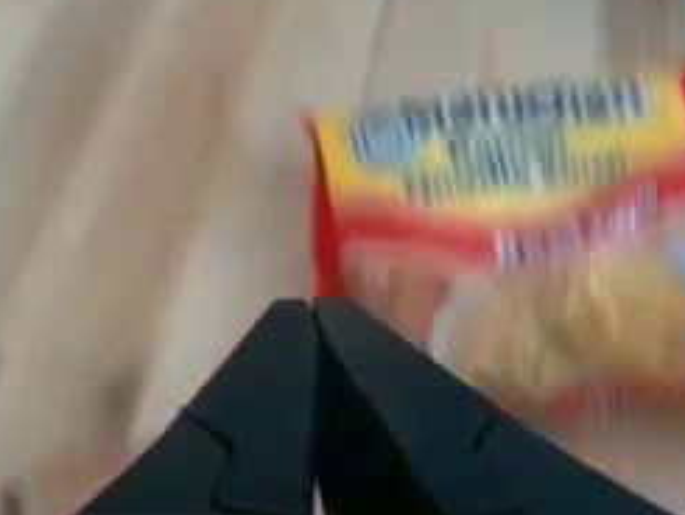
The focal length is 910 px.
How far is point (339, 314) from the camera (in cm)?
10.1
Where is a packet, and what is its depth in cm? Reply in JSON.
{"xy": [532, 228], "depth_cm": 27.0}
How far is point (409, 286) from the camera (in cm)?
26.6
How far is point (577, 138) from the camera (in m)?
0.288
